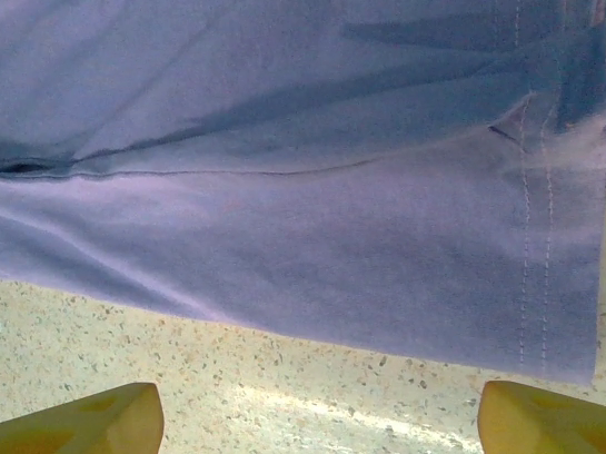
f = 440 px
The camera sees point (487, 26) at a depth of 0.149 metres.
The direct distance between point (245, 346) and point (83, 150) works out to 0.136 metres.
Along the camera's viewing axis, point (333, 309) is 0.183 metres out.
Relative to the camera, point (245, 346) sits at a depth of 0.206 metres.
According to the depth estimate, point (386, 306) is 0.173 metres from the camera.
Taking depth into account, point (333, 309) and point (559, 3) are 0.135 metres apart.
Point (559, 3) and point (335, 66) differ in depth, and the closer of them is point (559, 3).
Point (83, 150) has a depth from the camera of 0.235 metres.
